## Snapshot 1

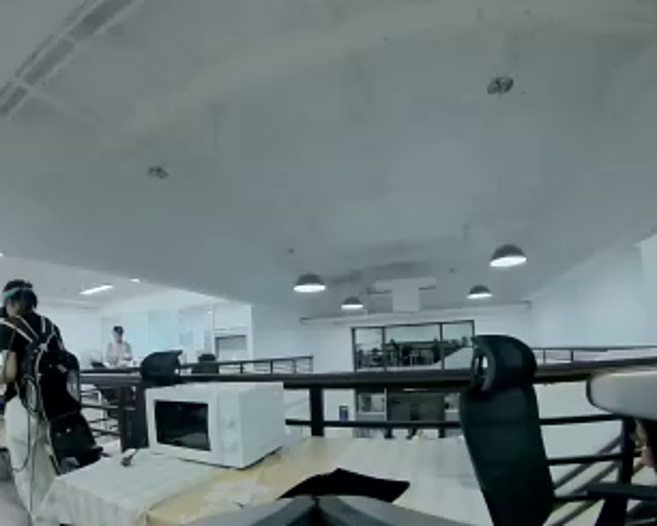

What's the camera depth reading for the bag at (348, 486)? 0.70m.
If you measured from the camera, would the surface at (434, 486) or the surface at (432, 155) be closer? The surface at (434, 486).
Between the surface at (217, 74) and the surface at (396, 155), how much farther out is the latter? 1.15m.
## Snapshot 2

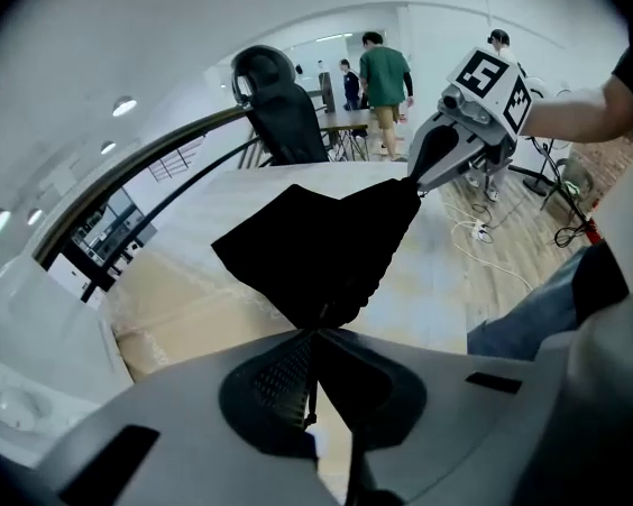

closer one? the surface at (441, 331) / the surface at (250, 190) The surface at (441, 331).
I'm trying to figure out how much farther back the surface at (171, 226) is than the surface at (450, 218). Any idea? 0.19m.
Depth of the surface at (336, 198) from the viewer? 0.35m.
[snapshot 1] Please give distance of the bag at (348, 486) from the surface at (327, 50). 3.01m.
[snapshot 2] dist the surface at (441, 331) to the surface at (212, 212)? 0.55m.
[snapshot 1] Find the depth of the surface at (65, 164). 2.67m.
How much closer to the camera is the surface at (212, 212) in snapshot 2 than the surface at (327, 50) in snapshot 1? 2.17m.
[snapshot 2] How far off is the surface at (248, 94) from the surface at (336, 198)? 0.46m.
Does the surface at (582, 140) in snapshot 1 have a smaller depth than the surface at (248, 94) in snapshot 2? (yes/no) No.
